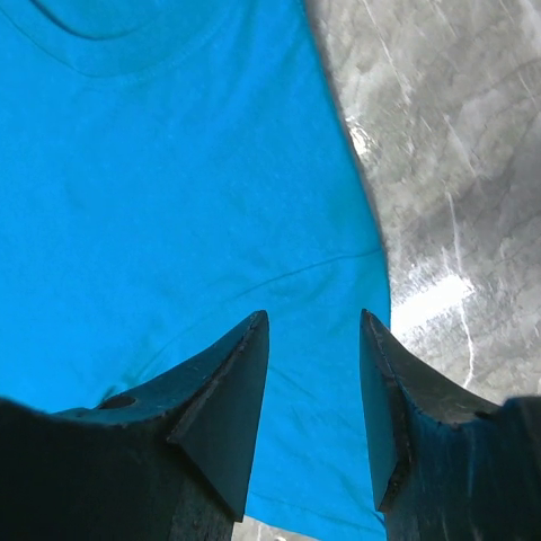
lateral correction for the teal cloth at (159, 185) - left
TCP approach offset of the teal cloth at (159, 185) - 9.0 cm
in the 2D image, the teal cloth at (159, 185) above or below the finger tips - above
